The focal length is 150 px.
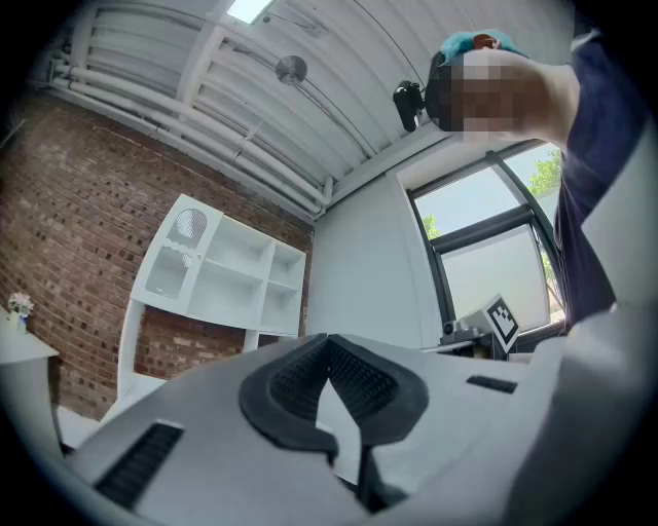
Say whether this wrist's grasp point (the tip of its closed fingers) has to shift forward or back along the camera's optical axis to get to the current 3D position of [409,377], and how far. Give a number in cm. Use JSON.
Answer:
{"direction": "back", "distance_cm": 5.8}

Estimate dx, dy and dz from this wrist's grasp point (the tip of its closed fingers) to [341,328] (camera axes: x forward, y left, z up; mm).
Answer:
(1081, -97, -486)

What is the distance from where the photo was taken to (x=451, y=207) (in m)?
1.173

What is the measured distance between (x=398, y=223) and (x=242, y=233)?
1.202 metres

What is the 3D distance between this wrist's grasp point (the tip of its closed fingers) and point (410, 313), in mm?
948

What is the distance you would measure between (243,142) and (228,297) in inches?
47.94

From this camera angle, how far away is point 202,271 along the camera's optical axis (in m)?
0.888

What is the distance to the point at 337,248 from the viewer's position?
1564 millimetres

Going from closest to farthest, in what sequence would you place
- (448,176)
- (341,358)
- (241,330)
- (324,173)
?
1. (341,358)
2. (241,330)
3. (448,176)
4. (324,173)

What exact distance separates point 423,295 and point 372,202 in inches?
38.89

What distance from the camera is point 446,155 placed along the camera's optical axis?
1.070 m

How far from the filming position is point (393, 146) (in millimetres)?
1296

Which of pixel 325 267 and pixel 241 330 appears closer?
pixel 241 330

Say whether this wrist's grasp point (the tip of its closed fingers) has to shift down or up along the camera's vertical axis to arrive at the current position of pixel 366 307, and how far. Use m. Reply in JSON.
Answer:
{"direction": "down", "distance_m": 0.289}

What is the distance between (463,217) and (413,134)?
0.925m

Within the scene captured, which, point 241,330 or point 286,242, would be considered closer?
point 241,330

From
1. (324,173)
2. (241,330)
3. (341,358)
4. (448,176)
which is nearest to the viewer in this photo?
(341,358)

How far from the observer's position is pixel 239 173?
48.54 inches

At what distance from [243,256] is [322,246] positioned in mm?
875

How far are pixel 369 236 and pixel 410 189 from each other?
775 millimetres

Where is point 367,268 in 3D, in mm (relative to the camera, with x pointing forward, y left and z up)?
(1223, -312, -57)

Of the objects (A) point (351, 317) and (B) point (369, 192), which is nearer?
(A) point (351, 317)

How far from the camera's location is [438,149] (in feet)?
3.426

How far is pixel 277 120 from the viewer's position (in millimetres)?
1124

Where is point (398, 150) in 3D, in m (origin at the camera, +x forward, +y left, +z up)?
(1.230, -0.669, 1.072)

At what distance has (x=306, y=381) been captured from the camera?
78 mm

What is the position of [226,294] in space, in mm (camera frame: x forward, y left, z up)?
(977, 727, -234)
